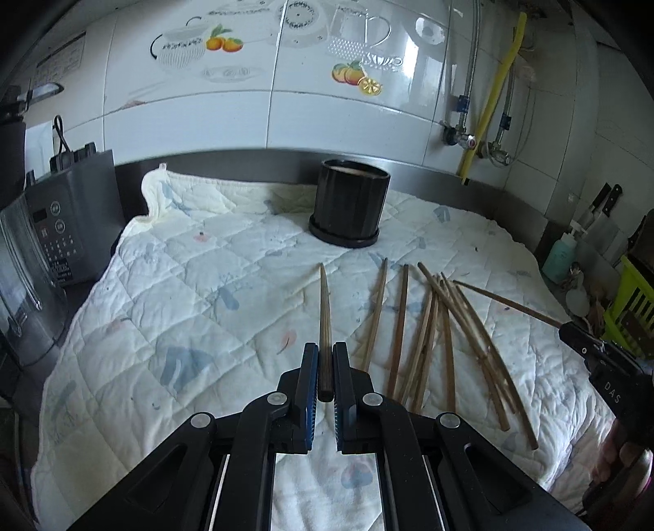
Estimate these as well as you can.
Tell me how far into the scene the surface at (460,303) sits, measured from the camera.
29.7 cm
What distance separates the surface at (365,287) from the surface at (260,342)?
14.4 cm
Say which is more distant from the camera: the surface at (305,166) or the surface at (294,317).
The surface at (305,166)
